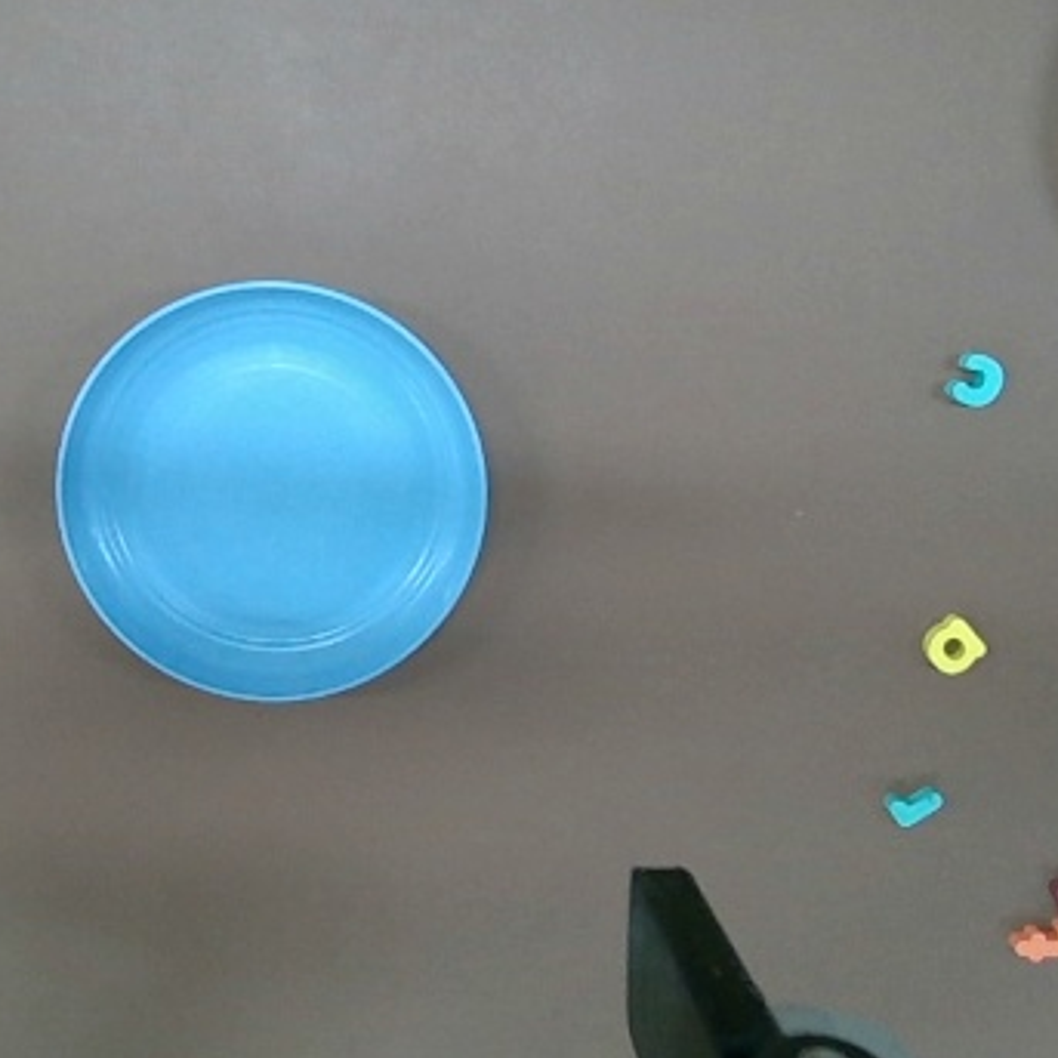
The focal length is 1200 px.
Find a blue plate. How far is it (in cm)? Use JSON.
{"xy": [272, 482], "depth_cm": 57.0}
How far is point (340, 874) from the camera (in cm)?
60.9
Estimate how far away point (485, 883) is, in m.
0.611
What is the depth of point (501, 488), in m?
0.577
